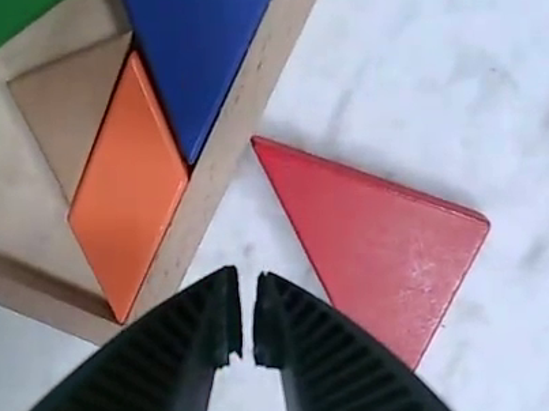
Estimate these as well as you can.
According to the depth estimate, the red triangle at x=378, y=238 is 0.170 metres from the camera.
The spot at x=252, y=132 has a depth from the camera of 0.159 metres.
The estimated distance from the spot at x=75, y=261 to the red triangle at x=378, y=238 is 0.086 metres.
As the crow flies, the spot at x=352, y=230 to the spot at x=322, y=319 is 0.056 metres.
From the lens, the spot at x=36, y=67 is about 0.159 metres away.
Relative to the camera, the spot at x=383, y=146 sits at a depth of 0.169 metres.
